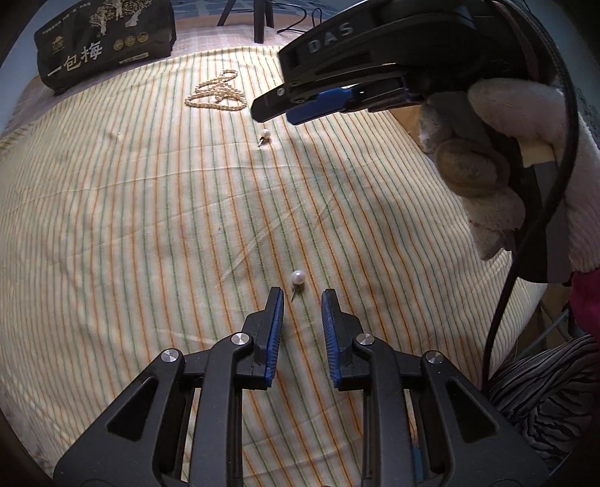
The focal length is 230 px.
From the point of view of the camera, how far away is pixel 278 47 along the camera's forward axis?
252 millimetres

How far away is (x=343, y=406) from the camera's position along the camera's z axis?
4.63 inches

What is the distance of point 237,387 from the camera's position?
0.06 metres

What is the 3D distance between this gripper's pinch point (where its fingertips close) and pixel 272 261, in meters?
0.03

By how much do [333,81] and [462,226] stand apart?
200 mm

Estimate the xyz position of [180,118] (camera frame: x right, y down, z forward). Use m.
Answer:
(-0.108, -0.106, 0.169)

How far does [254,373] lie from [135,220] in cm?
12.9

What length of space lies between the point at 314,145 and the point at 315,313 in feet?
0.44

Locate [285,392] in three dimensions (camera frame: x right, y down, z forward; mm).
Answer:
(-9, 93, 115)

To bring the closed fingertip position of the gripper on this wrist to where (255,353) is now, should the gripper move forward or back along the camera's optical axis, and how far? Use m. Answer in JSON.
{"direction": "back", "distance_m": 0.054}

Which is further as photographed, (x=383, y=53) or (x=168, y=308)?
(x=168, y=308)

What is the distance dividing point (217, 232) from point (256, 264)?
0.108 ft

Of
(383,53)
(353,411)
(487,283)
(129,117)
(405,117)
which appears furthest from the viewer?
(405,117)

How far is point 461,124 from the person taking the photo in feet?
0.23

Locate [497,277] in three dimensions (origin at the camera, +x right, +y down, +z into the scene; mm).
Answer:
(229, 48, 193)

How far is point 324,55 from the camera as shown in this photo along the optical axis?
68mm

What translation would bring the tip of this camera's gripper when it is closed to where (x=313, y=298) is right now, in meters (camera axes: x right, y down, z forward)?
(0.009, 0.004, 0.010)

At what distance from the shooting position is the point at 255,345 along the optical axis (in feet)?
0.26

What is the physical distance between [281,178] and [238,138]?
53 mm

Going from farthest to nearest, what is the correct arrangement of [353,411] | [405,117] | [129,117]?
[405,117] > [129,117] > [353,411]

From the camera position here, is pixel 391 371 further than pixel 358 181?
No

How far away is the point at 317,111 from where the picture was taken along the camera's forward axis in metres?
0.15

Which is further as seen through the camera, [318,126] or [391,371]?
[318,126]

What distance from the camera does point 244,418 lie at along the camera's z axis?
4.05 inches

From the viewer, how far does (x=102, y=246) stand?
0.379 feet

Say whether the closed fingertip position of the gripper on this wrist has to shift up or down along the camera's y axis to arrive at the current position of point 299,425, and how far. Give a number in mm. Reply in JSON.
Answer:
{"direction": "down", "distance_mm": 82}
